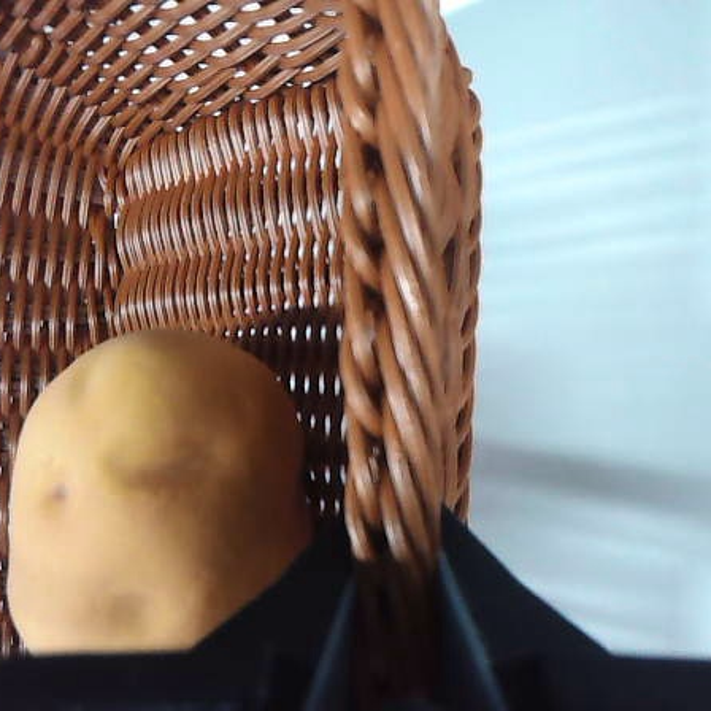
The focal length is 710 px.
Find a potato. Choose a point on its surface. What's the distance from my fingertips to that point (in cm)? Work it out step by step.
Where the fingertips would meet: pixel (394, 516), depth ≈ 13.4 cm
Potato: pixel (154, 491), depth ≈ 14.1 cm
Ahead = object depth − fingertip depth = 14.1 − 13.4 = 0.7 cm
Right of the fingertips ≈ -4.7 cm
Down from the fingertips ≈ -0.4 cm
Total distance = √(ahead² + right² + down²) = √(0.7² + (-4.7)² + (-0.4)²) = 4.8 cm
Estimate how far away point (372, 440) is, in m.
0.106
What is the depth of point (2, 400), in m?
0.222
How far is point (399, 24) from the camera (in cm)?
10.4
